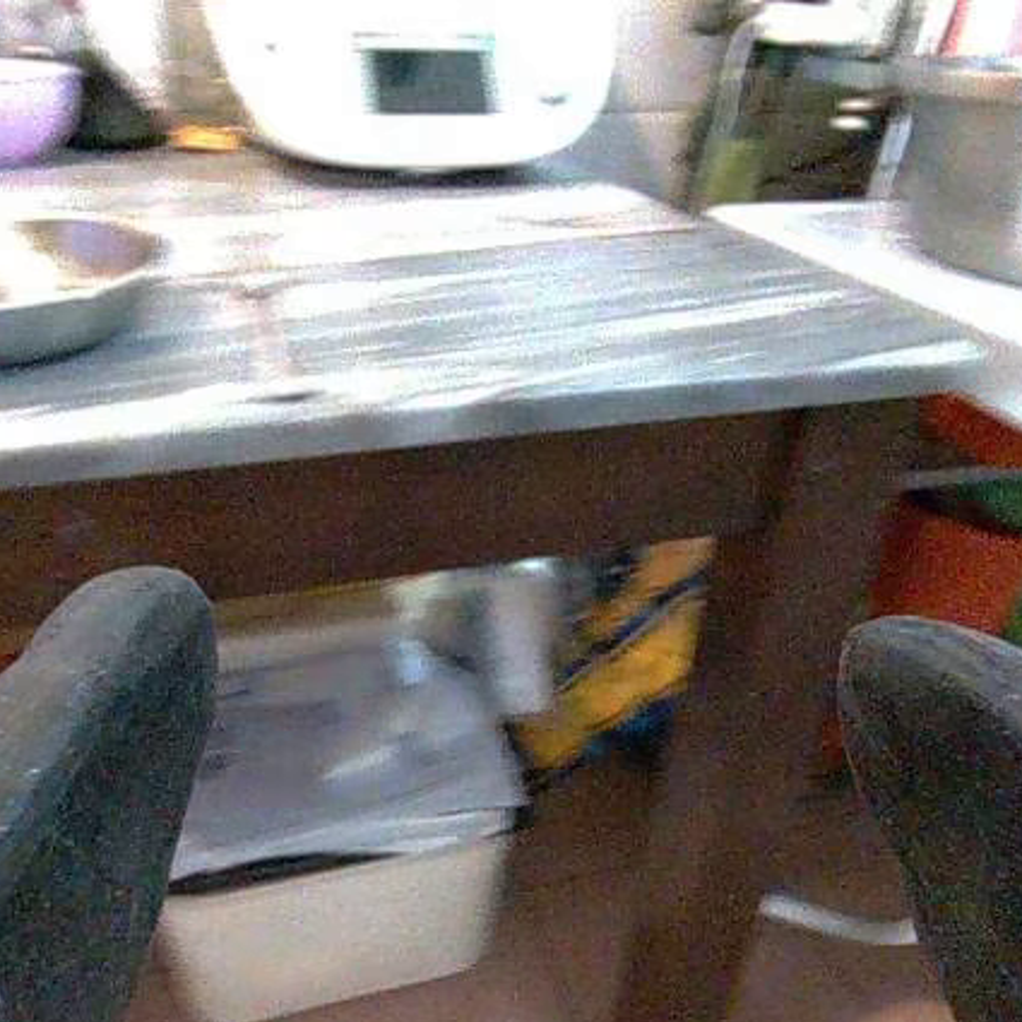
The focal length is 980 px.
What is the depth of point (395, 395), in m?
0.371
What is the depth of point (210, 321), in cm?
43.7
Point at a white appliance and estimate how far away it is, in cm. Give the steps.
Location: (342, 82)
Edges: (232, 85), (607, 85)
Size in the image = 607 − 232 = 375 px
Physical size ≈ 27.3 cm
Depth = focal length × physical size ÷ size in the image = 980 × 27.3 ÷ 375 = 71.3 cm
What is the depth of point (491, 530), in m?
0.424
